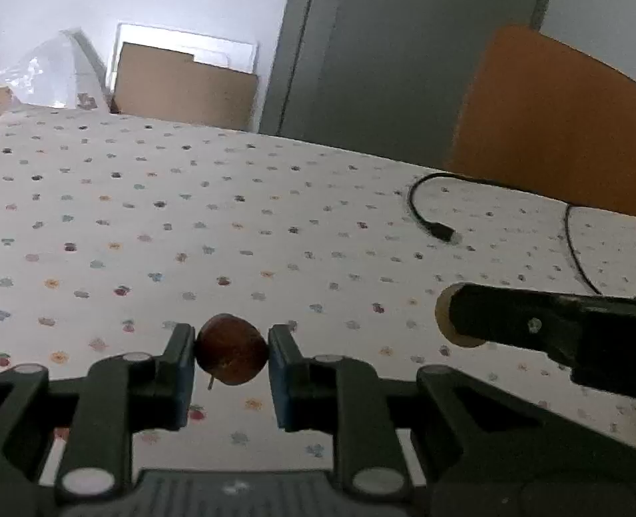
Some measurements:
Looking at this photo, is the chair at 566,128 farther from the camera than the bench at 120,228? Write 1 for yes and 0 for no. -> 1
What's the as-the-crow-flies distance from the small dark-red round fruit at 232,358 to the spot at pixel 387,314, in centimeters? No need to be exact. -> about 16 cm
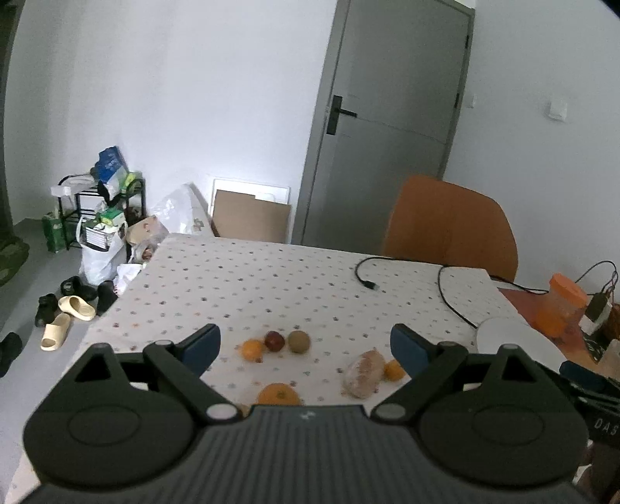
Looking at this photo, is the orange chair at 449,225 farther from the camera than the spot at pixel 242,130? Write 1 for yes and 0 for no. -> 0
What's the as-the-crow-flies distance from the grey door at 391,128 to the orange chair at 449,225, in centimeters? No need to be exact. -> about 104 cm
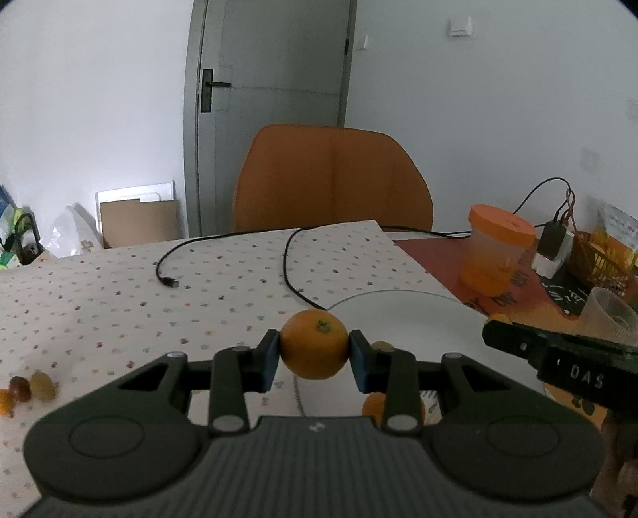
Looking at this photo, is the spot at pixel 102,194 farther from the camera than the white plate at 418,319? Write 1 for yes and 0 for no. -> 1
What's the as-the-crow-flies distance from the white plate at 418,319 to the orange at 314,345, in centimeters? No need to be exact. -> about 18 cm
